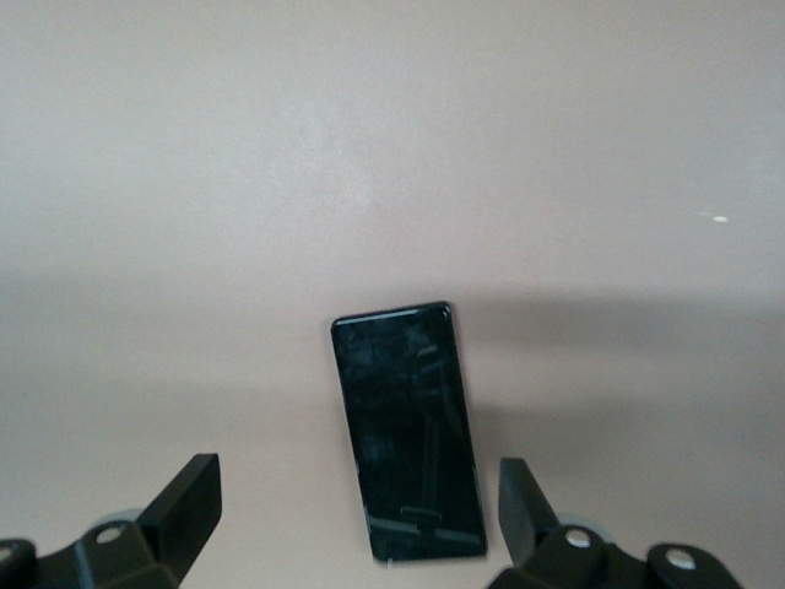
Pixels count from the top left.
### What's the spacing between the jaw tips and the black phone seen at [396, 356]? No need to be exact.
12 centimeters

